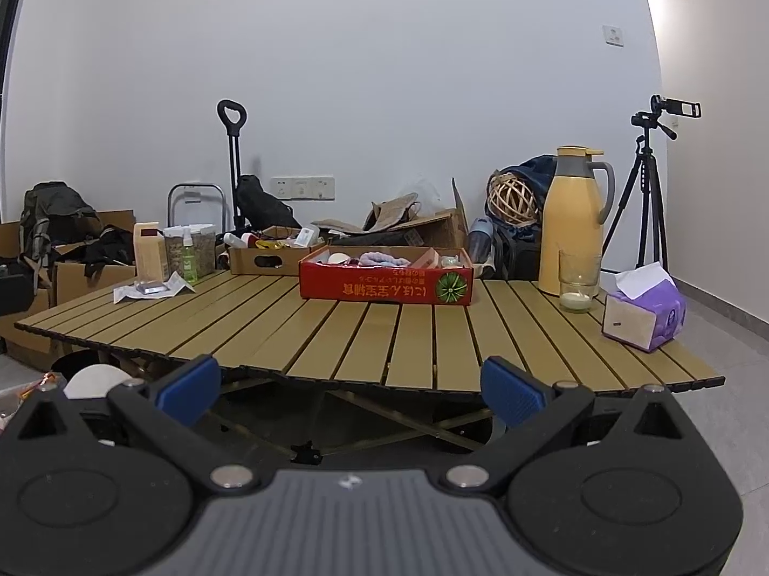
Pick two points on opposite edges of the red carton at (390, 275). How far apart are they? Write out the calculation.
Physical size ≈ 32.6 cm
Opposite edges: (298, 273), (473, 277)
Apparent size = √((473 - 298)² + (277 - 273)²) = 175 px
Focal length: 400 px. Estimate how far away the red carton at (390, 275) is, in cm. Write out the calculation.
Depth = focal length · physical size / apparent size = 400 · 32.6 / 175 = 74.5 cm
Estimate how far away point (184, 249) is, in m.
0.90
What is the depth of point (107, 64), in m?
1.57
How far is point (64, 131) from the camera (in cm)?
167.8
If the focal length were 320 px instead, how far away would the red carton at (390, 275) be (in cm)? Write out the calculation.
Depth = focal length · physical size / apparent size = 320 · 32.6 / 175 = 59.6 cm
